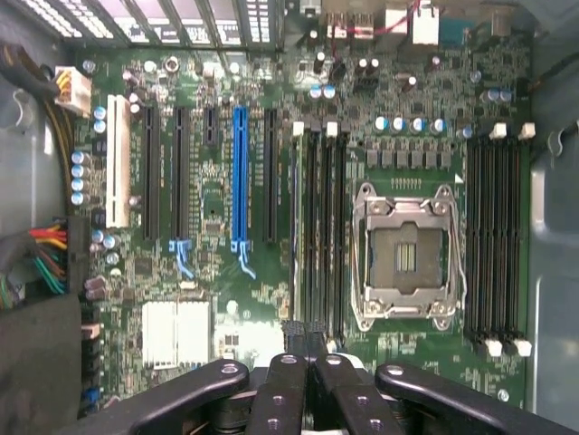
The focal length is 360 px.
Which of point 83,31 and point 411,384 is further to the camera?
point 83,31

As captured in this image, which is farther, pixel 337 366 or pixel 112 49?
pixel 112 49

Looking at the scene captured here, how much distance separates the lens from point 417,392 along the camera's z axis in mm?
92

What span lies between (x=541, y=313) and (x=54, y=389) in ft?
1.026

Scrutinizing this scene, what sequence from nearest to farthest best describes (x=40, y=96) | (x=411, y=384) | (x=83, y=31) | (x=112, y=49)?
(x=411, y=384) → (x=40, y=96) → (x=83, y=31) → (x=112, y=49)

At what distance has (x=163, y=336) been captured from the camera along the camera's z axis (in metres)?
0.238

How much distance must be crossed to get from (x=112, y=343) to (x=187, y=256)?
0.081 meters

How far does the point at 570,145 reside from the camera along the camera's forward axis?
0.744 feet

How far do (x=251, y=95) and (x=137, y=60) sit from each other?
0.083 m

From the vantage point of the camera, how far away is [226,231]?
0.249 metres

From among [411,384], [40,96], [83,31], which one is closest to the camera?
[411,384]

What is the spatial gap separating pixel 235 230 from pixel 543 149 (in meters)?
0.223

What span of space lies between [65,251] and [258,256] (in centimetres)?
12.3

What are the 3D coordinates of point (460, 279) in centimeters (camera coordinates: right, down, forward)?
(12.2, 4.1, 25.3)

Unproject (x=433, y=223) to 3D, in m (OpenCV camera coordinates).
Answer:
(0.100, 0.001, 0.246)

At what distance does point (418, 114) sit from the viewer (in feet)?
0.830

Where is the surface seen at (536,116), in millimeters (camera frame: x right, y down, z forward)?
(178, -75, 252)

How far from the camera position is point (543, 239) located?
0.247 meters

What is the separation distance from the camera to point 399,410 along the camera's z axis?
96 millimetres

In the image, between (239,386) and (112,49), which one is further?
(112,49)

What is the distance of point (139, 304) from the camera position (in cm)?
24.7

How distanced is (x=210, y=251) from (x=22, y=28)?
0.172 m

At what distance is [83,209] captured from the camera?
9.63 inches
